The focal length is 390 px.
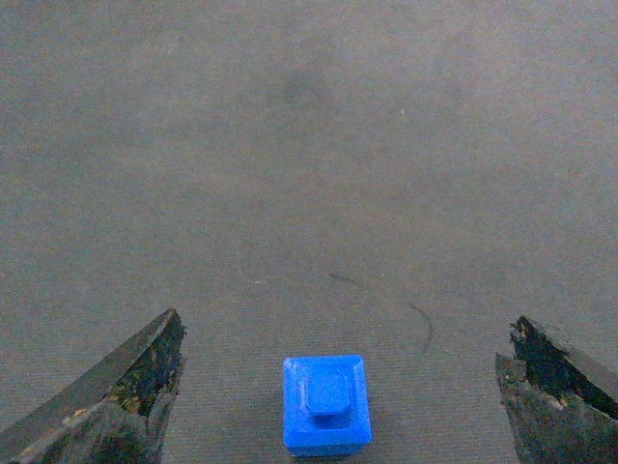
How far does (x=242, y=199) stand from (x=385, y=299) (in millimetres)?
170

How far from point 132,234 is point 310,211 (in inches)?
6.52

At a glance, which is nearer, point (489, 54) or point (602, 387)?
point (602, 387)

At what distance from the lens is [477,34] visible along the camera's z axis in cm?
60.4

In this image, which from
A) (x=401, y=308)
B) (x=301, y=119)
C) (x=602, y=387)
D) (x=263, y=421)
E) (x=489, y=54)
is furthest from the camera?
(x=489, y=54)

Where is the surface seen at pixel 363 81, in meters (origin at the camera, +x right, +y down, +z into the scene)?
(0.060, -0.212, 0.516)

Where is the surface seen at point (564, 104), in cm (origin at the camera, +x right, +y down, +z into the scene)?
(31.6, -17.6, 49.8)

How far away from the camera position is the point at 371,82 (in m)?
0.516

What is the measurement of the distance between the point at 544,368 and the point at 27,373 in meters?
0.333

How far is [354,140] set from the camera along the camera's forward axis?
0.444 m

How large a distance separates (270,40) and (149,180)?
311 mm

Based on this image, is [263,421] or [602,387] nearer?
[602,387]

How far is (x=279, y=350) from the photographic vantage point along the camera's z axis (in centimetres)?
29.4

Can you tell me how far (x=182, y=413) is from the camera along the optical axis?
26.6 centimetres

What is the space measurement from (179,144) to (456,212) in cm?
30.5

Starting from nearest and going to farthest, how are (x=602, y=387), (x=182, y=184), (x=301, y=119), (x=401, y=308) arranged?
1. (x=602, y=387)
2. (x=401, y=308)
3. (x=182, y=184)
4. (x=301, y=119)

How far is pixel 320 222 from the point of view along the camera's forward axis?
370 mm

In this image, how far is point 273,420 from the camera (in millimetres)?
264

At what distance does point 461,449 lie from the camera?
25.8 centimetres

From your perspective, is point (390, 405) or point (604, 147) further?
point (604, 147)

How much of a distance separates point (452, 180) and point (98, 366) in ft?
1.278

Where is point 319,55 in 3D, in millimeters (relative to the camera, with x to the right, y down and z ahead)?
(2, -265, 554)

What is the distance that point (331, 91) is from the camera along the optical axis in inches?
19.75
